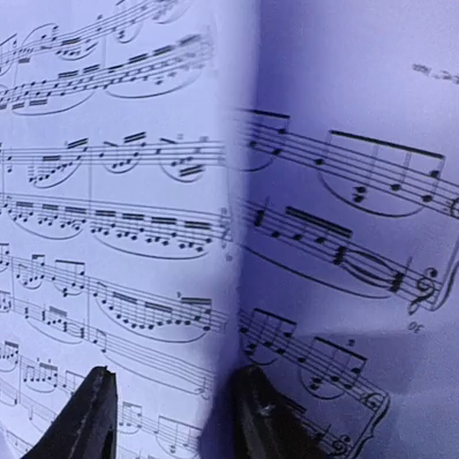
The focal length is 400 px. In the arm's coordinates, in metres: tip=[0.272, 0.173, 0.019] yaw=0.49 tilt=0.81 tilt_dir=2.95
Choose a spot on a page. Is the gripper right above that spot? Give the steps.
Page: pixel (398, 129)
Spot straight below the gripper: (196, 372)
Gap right in the picture ~ 0.051 m
Gap up in the picture ~ 0.061 m
Picture right, in the arm's axes = (cos(yaw), sin(yaw)) = (cos(0.49), sin(0.49)) = (0.882, 0.471)
Picture up, in the arm's axes = (-sin(yaw), cos(yaw)) = (-0.471, 0.882)
Move = gap right * picture right + gap up * picture up = 0.051 * (0.882, 0.471) + 0.061 * (-0.471, 0.882) = (0.016, 0.078) m
Target = tip + move = (0.272, 0.173) + (0.016, 0.078) = (0.288, 0.251) m
Length of the move = sqrt(0.016**2 + 0.078**2) = 0.080 m
Lined up (within 0.02 m)? 0.080 >= 0.02, so no
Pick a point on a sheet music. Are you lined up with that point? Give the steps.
Sheet music: pixel (88, 190)
Spot straight below the gripper: (196, 372)
Gap right in the picture ~ -0.045 m
Gap up in the picture ~ 0.050 m
Picture right, in the arm's axes = (cos(yaw), sin(yaw)) = (cos(0.49), sin(0.49)) = (0.882, 0.471)
Picture up, in the arm's axes = (-sin(yaw), cos(yaw)) = (-0.471, 0.882)
Move = gap right * picture right + gap up * picture up = -0.045 * (0.882, 0.471) + 0.050 * (-0.471, 0.882) = (-0.063, 0.023) m
Target = tip + move = (0.272, 0.173) + (-0.063, 0.023) = (0.209, 0.196) m
Length of the move = sqrt((-0.063)**2 + 0.023**2) = 0.067 m
Lined up (within 0.02 m)? 0.067 >= 0.02, so no
